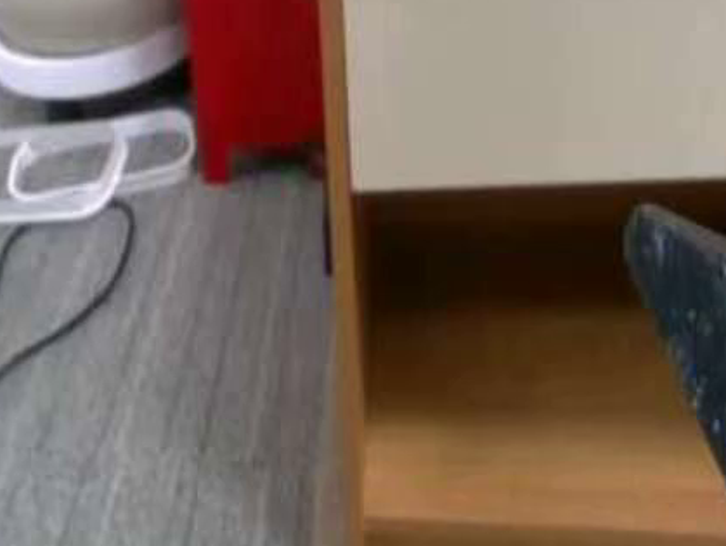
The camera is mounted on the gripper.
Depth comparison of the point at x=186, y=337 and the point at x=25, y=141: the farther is the point at x=25, y=141.
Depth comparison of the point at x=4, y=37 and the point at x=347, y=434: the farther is the point at x=4, y=37.
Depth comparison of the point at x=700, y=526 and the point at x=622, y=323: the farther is the point at x=622, y=323.
